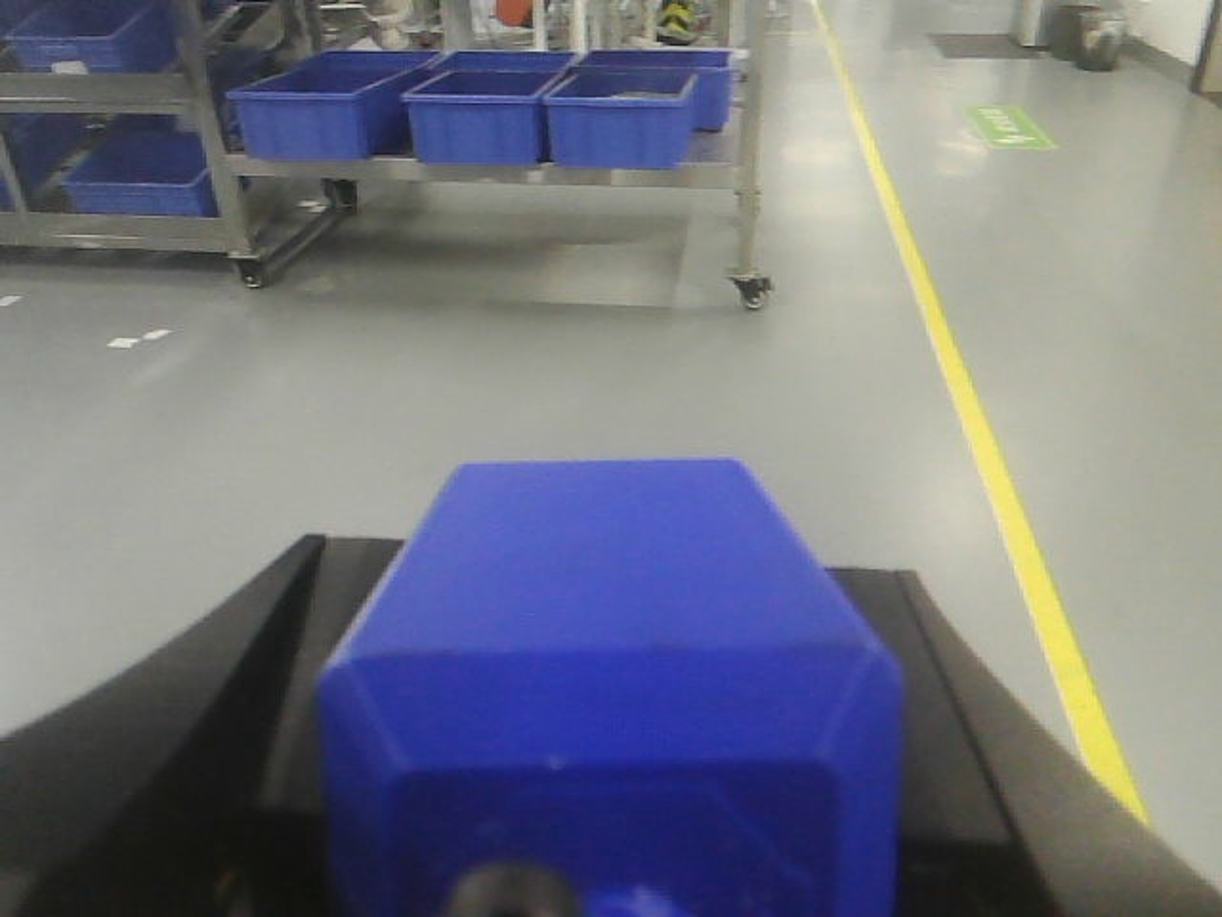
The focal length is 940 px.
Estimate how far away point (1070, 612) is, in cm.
155.5
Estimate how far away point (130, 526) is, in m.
1.80
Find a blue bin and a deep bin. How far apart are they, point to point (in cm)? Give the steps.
Blue bin: pixel (604, 679), depth ≈ 7.1 cm
Deep bin: pixel (613, 119), depth ≈ 221.5 cm
Difference across the image ≈ 70.9 cm
Depth difference = 221.5 - 7.1 = 214.4 cm
Straight-line distance = sqrt(difference across the image^2 + depth difference^2) = sqrt(70.9^2 + 214.4^2) = 225.8 cm
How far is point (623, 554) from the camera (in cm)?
8.8
